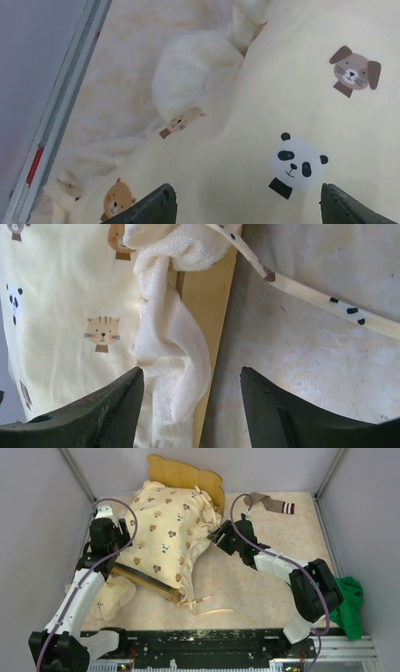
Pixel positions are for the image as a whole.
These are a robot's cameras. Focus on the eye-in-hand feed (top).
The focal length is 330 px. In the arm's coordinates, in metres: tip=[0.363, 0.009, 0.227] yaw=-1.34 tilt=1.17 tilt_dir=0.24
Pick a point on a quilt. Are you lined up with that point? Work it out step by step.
Quilt: pixel (395, 158)
Spot straight below the gripper: (250, 201)
Offset right in the image ≈ 0.075 m
Offset up in the image ≈ 0.020 m
Image right, in the arm's axes = (cos(yaw), sin(yaw)) = (cos(-1.34), sin(-1.34)) = (0.229, -0.973)
Image up, in the arm's axes = (-sin(yaw), cos(yaw)) = (0.973, 0.229)
Move = offset right * image right + offset up * image up = 0.075 * (0.229, -0.973) + 0.020 * (0.973, 0.229) = (0.037, -0.068) m
Goal = tip + move = (0.363, 0.009) + (0.037, -0.068) = (0.400, -0.059) m
Length of the move = sqrt(0.037^2 + (-0.068)^2) = 0.077 m
Lined up (within 0.02 m)? 0.077 >= 0.02, so no
